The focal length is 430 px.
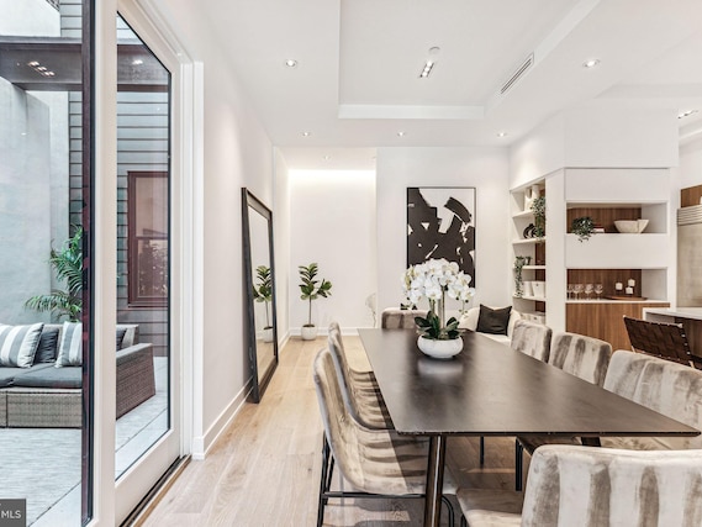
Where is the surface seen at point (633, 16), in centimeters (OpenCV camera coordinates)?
(173, -151, 271)

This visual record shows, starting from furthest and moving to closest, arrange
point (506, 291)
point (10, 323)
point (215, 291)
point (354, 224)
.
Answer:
point (354, 224) → point (506, 291) → point (215, 291) → point (10, 323)

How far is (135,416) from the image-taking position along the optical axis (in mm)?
2139

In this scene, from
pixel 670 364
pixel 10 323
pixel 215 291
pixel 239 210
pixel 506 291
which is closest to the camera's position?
pixel 10 323

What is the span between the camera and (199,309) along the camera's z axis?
267cm

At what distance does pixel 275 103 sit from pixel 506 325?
3.62 metres

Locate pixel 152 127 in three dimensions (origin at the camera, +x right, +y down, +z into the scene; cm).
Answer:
(-110, -75, 234)

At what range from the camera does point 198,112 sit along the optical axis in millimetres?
2681

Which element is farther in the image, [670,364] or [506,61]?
[506,61]

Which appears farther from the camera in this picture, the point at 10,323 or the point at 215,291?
the point at 215,291

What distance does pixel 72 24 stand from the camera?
5.02 feet

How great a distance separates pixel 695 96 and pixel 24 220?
5543 mm

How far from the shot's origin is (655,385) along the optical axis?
1864mm

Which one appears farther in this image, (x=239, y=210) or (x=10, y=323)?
(x=239, y=210)

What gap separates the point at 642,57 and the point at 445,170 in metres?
2.80

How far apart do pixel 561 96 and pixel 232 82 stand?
3.02 metres

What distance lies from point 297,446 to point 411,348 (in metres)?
1.03

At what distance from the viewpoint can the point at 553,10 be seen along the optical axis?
298cm

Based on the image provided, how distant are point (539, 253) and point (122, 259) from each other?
16.6 ft

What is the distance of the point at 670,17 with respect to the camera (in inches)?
108

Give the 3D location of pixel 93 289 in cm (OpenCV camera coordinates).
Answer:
(-98, 10, 160)

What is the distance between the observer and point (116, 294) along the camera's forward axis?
6.01 ft

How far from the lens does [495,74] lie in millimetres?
4083
